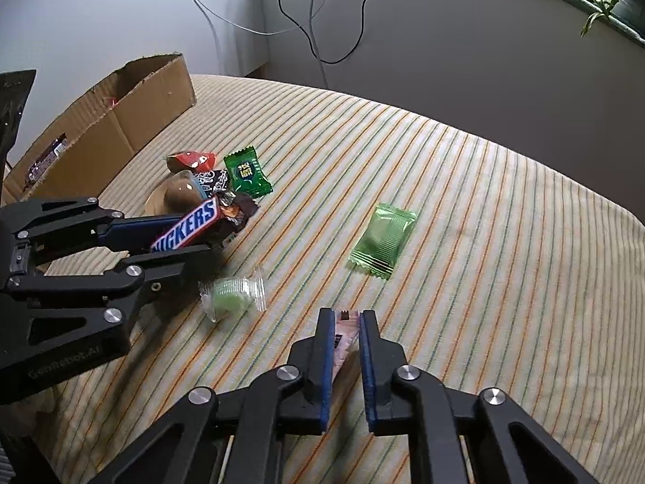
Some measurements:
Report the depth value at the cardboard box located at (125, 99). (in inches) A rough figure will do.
7 in
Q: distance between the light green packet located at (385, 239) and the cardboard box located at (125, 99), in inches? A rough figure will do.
10 in
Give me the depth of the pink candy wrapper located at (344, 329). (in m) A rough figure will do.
0.13 m
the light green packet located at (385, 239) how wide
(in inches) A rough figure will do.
1 in
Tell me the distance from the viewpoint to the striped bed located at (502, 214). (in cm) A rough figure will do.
17 cm
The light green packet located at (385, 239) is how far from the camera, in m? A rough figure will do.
0.16 m
